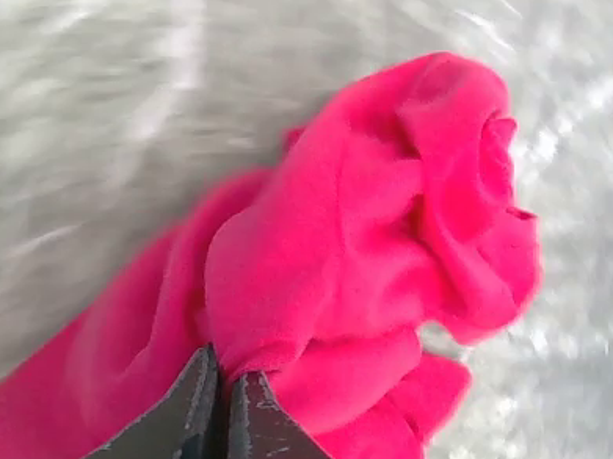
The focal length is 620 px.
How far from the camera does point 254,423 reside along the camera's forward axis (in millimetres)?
94

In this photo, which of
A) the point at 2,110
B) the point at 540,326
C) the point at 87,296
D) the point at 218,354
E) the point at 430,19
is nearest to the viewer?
the point at 218,354

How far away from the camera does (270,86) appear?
317 mm

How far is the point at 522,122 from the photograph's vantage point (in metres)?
0.422

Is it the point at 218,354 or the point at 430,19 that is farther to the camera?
the point at 430,19

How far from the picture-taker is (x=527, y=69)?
1.375 ft

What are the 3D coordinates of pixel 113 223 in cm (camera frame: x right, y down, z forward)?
(-8.9, -0.3, 27.9)

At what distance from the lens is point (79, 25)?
0.865 ft

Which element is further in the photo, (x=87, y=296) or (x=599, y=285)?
(x=599, y=285)

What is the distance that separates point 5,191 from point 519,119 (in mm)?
318

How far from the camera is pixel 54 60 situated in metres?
0.259

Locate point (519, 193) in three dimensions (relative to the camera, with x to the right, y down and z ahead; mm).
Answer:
(142, -23, 428)

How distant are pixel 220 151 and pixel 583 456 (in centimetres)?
40.9

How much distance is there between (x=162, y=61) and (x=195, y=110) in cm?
2.6

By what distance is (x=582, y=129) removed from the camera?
1.498 ft

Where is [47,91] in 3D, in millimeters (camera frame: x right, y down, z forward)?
(-110, -59, 259)

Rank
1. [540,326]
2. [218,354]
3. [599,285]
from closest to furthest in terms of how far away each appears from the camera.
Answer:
[218,354] → [540,326] → [599,285]

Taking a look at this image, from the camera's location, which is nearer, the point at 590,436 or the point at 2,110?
the point at 2,110

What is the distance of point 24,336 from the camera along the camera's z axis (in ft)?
0.854

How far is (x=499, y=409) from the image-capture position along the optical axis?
442mm

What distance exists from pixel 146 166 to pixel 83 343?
0.291 ft

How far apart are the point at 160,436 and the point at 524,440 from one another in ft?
1.441

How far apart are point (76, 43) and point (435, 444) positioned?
0.327 meters
